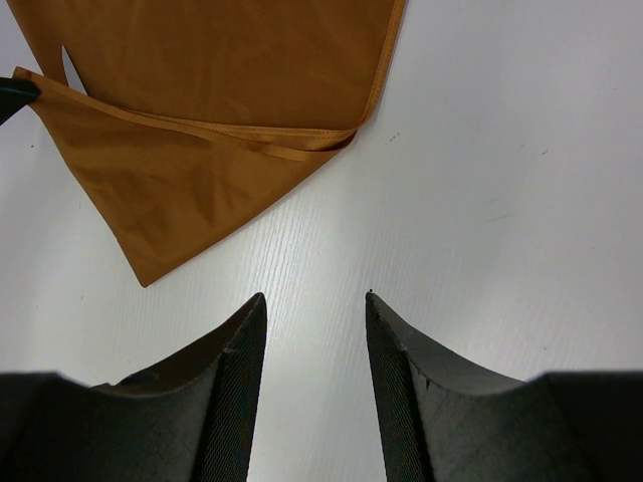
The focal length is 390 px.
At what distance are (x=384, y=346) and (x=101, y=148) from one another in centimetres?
35.9

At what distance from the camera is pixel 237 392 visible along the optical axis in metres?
0.094

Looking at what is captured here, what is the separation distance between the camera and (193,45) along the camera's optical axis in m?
0.332

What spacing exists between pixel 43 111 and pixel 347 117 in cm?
29.9

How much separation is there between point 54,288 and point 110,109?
19.4 cm

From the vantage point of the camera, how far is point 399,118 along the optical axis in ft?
0.952

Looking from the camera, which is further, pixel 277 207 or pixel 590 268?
pixel 277 207

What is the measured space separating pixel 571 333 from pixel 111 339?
0.400 meters

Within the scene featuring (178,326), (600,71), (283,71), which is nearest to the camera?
(600,71)

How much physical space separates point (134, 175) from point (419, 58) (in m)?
0.264

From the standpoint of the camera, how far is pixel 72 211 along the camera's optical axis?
1.271 feet

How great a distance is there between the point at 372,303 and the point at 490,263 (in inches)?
7.14

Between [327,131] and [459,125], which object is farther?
[327,131]

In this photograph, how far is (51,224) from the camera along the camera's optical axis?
0.397 metres

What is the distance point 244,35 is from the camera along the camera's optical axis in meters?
0.318

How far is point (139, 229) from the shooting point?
1.180 ft

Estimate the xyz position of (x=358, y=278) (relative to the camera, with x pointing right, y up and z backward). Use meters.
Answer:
(0.030, -0.029, -0.309)

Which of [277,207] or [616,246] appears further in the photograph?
[277,207]

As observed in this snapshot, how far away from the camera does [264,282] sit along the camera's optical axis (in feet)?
1.092

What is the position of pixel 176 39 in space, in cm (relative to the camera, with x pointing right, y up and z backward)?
(-12.4, 17.5, -33.6)

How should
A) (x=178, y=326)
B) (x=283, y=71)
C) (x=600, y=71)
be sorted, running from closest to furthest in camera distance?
(x=600, y=71) → (x=283, y=71) → (x=178, y=326)

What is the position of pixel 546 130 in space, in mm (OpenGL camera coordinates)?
(153, 76, -263)

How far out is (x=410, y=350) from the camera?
8.8cm
